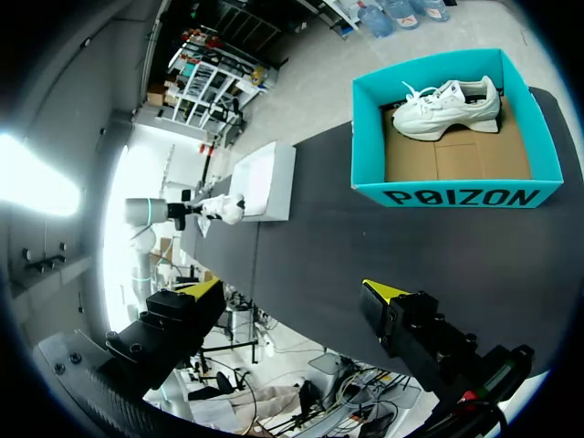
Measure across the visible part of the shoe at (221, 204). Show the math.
Real size ≈ 8.5 cm
Edge pixels: (221, 194), (221, 219)
Size in pixels = 219 - 194 = 25 px
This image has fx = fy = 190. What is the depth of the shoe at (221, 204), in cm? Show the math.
Depth = focal length · real size / size in pixels = 190 · 8.5 / 25 = 64.6 cm
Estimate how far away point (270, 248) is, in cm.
76.3
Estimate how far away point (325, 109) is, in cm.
179.4
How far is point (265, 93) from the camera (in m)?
3.019
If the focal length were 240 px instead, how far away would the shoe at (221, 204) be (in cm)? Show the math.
Depth = focal length · real size / size in pixels = 240 · 8.5 / 25 = 81.6 cm
